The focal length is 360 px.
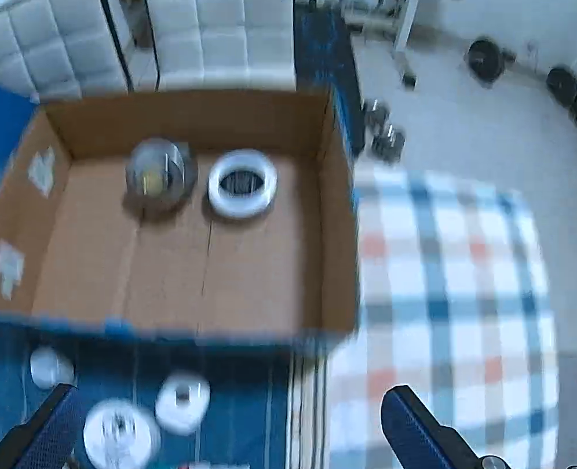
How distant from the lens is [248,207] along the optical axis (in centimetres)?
35.8

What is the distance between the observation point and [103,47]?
696 millimetres

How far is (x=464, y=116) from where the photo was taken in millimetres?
1572

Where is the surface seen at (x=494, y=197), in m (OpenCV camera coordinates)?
(0.292, -0.061, 0.443)

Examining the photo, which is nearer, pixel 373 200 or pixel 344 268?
pixel 344 268

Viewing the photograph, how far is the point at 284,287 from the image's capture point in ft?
1.161

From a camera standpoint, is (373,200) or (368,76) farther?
(368,76)

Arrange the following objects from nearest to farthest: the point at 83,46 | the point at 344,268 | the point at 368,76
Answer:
the point at 344,268 → the point at 83,46 → the point at 368,76

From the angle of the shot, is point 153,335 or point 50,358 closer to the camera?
point 153,335

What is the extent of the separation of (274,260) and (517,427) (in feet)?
1.128

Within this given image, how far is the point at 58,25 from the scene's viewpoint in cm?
61.1

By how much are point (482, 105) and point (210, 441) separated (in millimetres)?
2000

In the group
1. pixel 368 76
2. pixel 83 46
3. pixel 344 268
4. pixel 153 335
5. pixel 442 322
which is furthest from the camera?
pixel 368 76

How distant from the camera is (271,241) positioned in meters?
0.376

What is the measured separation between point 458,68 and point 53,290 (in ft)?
7.244

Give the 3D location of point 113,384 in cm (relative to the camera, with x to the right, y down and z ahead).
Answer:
(-16.8, 14.4, 29.3)

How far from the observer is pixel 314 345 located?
0.252 meters

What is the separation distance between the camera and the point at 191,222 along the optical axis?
0.379 m

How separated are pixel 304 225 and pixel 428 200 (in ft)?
0.553

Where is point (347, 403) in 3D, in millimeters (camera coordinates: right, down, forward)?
(61, 157, 308)

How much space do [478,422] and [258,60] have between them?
98.4 cm

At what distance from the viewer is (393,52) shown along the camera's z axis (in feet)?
5.697

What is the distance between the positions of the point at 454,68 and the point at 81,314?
2.172 m
